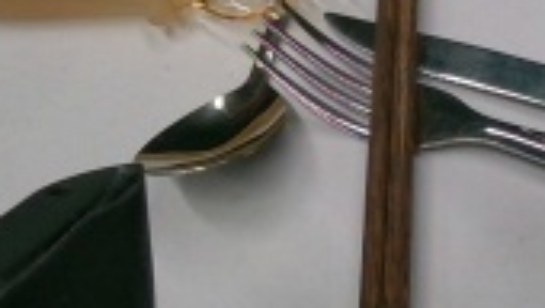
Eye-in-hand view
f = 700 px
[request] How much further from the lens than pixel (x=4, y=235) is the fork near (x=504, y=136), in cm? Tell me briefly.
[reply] My estimate is 9.7 cm.
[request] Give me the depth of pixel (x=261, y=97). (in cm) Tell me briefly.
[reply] It's about 19.2 cm away.
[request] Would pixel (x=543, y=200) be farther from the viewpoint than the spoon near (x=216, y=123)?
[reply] no
